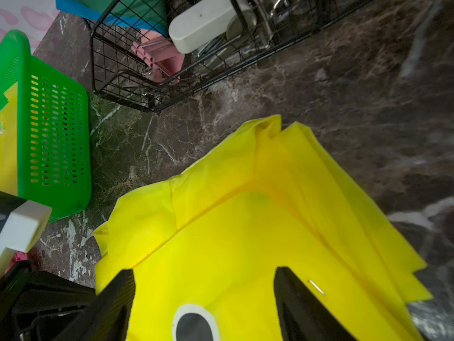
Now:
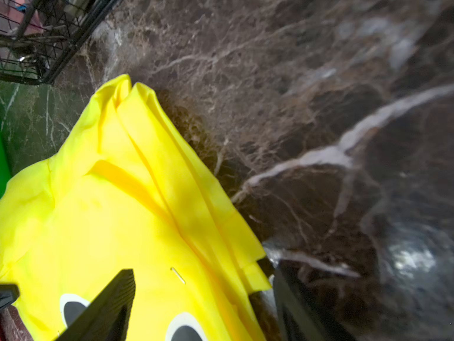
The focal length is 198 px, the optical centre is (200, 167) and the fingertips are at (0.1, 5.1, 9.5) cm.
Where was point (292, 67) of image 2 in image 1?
[389, 151]
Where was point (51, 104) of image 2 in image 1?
[153, 127]
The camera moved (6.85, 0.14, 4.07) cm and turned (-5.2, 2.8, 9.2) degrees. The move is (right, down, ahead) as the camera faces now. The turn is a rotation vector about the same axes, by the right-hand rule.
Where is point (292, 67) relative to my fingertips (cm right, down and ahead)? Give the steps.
In image 1: (389, 151)
Lens distortion: small
With the camera's turn undone = (389, 151) rotated by (5.2, -2.8, -9.2) degrees = (368, 105)
Shift in x = 368 - 292 = 76 px
Pixels from centre = 368 - 200 = 168 px
Depth = (focal length * move right - pixels from centre * move ahead) / shift = (198 * 6.85 - 168 * 4.07) / 76 = (1356.3 - 683.76) / 76 = 672.54 / 76 = 8.8 cm
Right of the camera: about 4.1 cm
Down from the camera: about -4.2 cm
From the fingertips = (right, down, depth) - fingertips = (4.1, -4.2, 8.8) - (0.1, 5.1, 9.5) = (4.0, -9.3, -0.7) cm
Is that point where the fingertips would close? no
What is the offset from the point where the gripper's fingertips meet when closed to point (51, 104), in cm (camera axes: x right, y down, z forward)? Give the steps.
In image 1: (153, 127)
Lens distortion: small
With the camera's turn undone = (153, 127) rotated by (5.2, -2.8, -9.2) degrees = (134, 116)
Shift in x = 134 - 51 = 83 px
Pixels from centre = 134 - 200 = -66 px
Depth = (focal length * move right - pixels from centre * move ahead) / shift = (198 * 6.85 - (-66) * 4.07) / 83 = (1356.3 - (-268.62)) / 83 = 1624.92 / 83 = 19.6 cm
Right of the camera: about -14.8 cm
Down from the camera: about -5.9 cm
From the fingertips = (right, down, depth) - fingertips = (-14.8, -5.9, 19.6) - (0.1, 5.1, 9.5) = (-14.9, -11.0, 10.1) cm
Is that point where the fingertips would close? no
